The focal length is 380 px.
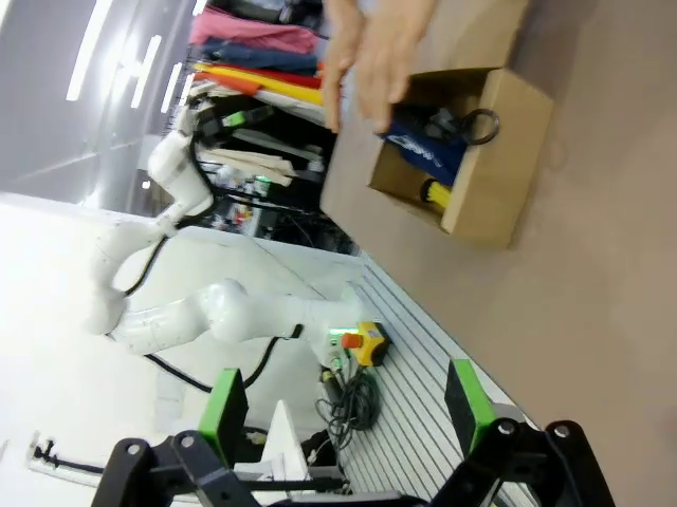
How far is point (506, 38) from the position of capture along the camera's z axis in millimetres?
323

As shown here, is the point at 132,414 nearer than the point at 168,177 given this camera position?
No

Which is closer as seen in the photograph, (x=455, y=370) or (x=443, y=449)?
(x=455, y=370)

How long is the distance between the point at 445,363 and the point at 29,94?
2861 mm

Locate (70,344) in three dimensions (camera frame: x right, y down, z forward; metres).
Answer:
(-1.449, 0.446, 1.669)

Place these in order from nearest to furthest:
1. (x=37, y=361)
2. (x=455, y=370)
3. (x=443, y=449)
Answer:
(x=455, y=370) → (x=443, y=449) → (x=37, y=361)

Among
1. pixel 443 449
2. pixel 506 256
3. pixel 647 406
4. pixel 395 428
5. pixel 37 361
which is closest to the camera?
pixel 647 406

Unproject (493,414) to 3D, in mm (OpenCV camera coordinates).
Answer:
(50, 50, 111)

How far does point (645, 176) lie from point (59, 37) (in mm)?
3224

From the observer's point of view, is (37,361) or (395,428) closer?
(395,428)

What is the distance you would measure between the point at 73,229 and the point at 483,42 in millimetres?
1887

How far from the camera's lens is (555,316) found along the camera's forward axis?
0.326m

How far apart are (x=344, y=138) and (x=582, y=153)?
743mm

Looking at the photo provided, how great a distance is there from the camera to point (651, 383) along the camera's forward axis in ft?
0.713

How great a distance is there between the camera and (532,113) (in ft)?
1.147

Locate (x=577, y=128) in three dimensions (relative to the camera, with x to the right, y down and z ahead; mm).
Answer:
(242, -137, 323)

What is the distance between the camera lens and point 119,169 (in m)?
4.625

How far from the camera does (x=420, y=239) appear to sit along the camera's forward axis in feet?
1.892

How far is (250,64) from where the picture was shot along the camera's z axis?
1.743 meters

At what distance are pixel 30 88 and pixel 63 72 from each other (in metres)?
0.552

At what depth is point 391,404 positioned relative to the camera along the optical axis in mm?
808

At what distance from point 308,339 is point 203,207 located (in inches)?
16.64

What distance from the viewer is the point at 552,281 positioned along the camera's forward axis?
1.106ft
